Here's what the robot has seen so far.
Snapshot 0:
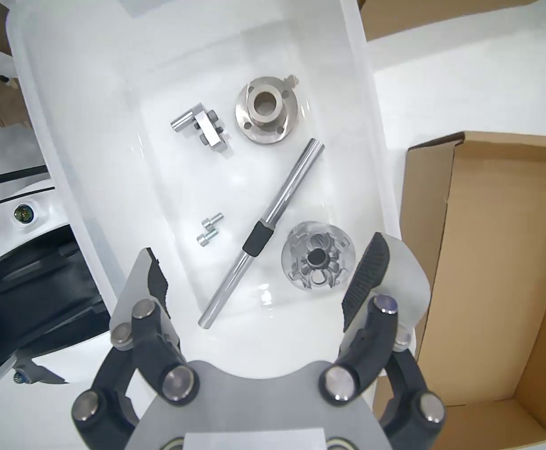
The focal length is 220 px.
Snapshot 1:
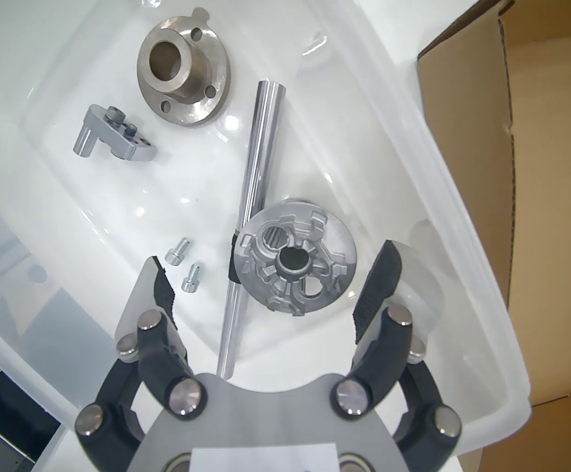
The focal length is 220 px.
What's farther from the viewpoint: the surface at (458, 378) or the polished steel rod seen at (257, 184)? The surface at (458, 378)
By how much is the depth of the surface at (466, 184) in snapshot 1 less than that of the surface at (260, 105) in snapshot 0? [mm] 90 mm
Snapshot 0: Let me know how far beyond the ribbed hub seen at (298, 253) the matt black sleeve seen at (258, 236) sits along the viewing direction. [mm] 34 mm
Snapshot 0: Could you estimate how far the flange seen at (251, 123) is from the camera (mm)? 201 mm
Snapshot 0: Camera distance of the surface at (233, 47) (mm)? 194 mm
